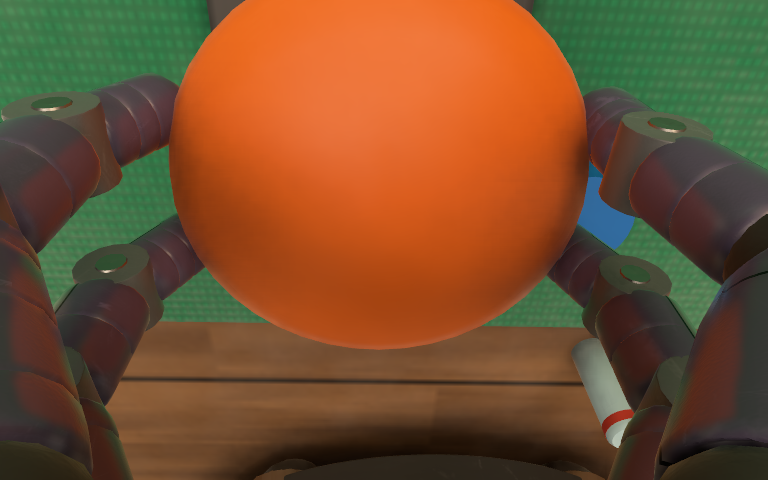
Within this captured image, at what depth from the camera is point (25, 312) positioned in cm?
6.1

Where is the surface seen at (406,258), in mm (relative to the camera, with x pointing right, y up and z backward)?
(6, -5, -123)

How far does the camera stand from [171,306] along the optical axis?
0.369 m

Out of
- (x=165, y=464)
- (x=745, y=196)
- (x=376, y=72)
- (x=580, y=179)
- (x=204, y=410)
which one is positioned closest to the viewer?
(x=745, y=196)

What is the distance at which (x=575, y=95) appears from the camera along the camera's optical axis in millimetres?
123

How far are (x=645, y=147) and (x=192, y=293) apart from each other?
1.068ft

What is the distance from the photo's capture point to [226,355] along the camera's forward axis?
40.4cm

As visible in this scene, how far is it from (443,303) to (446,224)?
2.9 centimetres

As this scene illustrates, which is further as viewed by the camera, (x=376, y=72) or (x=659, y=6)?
(x=659, y=6)

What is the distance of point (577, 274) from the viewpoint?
0.148 meters

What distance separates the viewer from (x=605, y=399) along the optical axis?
0.355 m

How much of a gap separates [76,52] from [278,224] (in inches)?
8.75

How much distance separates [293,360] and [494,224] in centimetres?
31.8

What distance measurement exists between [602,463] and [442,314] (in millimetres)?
453

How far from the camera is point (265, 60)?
11.1cm

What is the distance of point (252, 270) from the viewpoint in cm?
13.7

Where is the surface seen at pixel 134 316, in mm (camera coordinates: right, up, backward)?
(-64, -20, -127)

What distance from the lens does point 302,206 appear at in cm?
11.8

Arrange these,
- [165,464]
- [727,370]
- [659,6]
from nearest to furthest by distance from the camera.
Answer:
[727,370] < [659,6] < [165,464]

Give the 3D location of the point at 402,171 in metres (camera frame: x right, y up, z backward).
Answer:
(0.004, 0.016, -0.113)

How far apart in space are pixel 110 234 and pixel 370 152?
28.5 cm

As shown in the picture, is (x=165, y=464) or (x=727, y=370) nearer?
(x=727, y=370)

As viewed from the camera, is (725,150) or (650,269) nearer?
(725,150)
